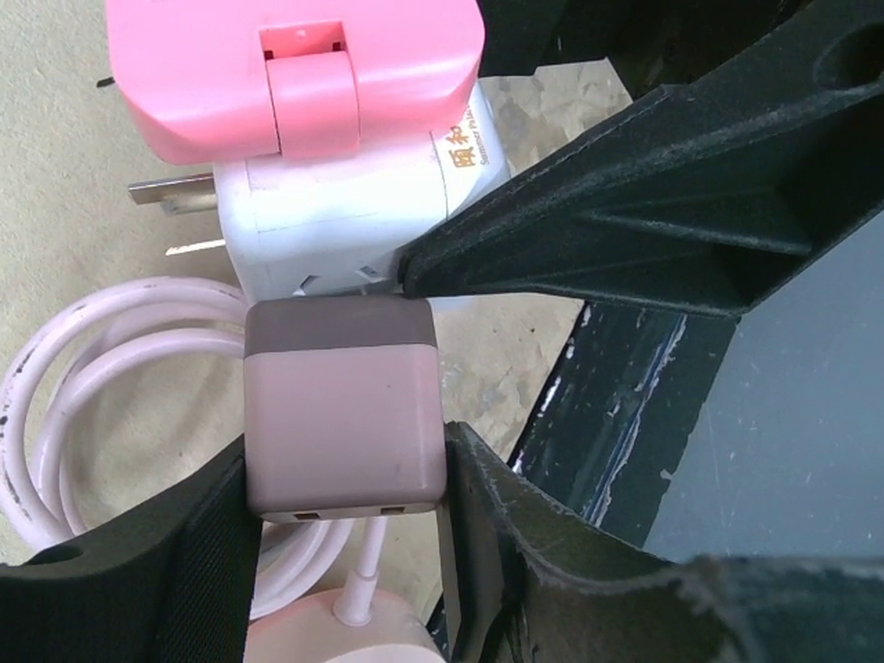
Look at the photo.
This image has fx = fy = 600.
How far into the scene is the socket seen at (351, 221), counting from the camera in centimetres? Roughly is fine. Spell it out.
Eleven centimetres.

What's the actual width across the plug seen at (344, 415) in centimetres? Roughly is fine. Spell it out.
Four centimetres.

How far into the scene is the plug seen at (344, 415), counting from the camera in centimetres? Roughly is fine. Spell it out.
Twelve centimetres.

